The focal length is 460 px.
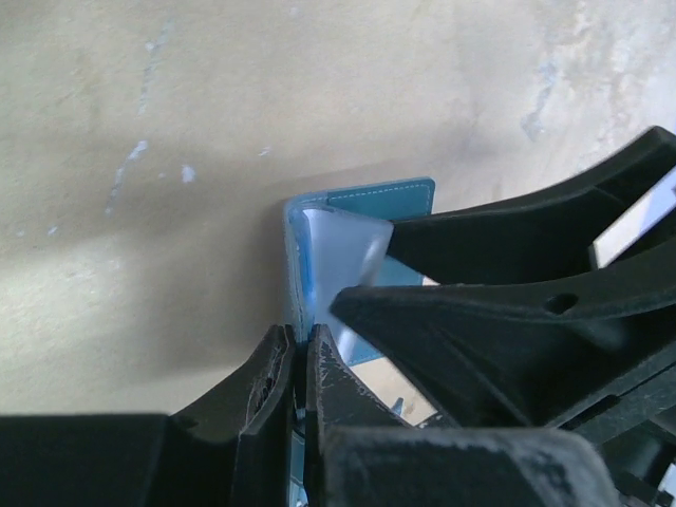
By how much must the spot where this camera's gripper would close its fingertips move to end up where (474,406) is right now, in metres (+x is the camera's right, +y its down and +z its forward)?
(0.060, 0.028, 0.015)

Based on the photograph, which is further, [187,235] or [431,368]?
[187,235]

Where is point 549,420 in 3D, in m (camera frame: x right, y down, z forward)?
(0.066, 0.052, 0.141)

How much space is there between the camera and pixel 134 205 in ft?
0.566

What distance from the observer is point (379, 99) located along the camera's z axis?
9.31 inches

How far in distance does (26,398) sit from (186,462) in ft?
0.572

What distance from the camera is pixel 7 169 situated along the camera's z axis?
142 millimetres

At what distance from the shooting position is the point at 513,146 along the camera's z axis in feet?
1.105

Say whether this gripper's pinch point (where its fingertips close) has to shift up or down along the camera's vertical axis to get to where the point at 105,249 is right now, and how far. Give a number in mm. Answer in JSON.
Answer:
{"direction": "up", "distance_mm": 28}

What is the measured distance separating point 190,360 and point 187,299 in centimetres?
3.3

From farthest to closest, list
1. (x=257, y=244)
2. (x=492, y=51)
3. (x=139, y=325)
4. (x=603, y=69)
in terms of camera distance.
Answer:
(x=603, y=69) > (x=492, y=51) > (x=257, y=244) > (x=139, y=325)

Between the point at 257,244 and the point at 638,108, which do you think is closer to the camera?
the point at 257,244

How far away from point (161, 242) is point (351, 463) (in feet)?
0.563

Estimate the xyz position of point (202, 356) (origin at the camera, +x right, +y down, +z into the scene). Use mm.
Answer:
(-66, 50, 217)

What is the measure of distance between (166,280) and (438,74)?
185 millimetres

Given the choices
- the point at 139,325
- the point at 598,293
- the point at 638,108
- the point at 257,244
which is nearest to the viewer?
the point at 598,293

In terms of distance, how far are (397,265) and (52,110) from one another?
0.153 metres

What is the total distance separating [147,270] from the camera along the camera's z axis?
185 mm

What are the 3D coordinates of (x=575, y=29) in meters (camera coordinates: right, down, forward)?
(0.175, -0.166, 0.338)

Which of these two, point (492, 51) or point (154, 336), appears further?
point (492, 51)

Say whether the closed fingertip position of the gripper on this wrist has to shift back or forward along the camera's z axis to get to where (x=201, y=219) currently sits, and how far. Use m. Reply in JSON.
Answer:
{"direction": "forward", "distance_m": 0.045}

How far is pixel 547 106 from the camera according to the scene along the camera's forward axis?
349mm

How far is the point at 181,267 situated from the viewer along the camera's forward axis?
19.4 centimetres

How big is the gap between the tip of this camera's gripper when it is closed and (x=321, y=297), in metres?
0.037

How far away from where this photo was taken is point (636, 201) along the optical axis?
173 mm

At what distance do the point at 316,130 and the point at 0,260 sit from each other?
138 mm

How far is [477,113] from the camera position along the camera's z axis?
295mm
